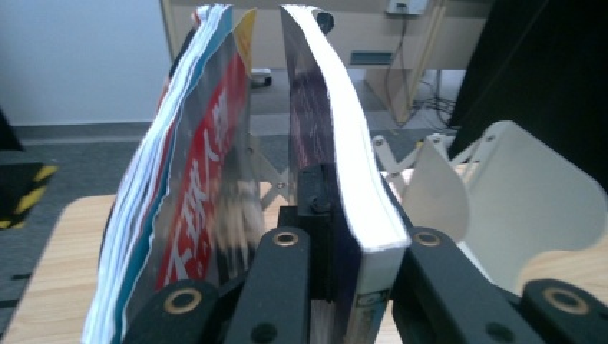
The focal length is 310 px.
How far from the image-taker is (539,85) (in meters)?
1.280

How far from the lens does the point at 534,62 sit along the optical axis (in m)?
1.232

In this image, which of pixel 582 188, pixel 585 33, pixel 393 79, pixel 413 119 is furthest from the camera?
pixel 413 119

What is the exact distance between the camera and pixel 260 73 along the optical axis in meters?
1.952

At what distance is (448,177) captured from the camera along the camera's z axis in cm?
30.7

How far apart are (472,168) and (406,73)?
1.451 meters

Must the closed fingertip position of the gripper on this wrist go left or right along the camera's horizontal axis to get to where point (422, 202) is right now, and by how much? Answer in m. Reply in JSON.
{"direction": "right", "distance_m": 0.125}

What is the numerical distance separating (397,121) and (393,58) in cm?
40.7

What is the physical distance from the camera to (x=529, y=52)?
1212mm

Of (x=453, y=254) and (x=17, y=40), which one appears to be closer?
(x=453, y=254)

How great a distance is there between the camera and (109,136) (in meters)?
1.502

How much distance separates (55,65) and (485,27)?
1771mm

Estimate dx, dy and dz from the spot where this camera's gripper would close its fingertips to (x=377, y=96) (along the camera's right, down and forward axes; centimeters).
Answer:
(45.8, -49.0, 187.5)

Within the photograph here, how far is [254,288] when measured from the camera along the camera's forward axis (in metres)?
0.058

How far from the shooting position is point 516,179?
33.7 cm

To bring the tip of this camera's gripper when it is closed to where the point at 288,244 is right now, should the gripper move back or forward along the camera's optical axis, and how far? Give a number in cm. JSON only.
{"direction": "back", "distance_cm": 4.2}

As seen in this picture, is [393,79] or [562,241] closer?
[562,241]

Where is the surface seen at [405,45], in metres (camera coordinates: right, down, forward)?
(0.489, -0.619, 1.510)

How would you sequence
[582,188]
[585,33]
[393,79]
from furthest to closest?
1. [393,79]
2. [585,33]
3. [582,188]

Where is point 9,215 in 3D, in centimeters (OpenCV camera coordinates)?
(-108.0, 15.9, 113.1)

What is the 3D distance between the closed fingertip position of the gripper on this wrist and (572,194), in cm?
29.1

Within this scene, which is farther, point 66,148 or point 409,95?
point 409,95

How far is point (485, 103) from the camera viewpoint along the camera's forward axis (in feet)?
4.565

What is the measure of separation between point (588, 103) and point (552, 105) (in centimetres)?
13.8

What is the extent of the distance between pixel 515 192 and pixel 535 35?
1186 millimetres

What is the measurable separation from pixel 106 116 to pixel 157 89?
0.952 feet

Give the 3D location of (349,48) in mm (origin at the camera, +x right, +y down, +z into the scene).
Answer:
(211, -589, 1472)
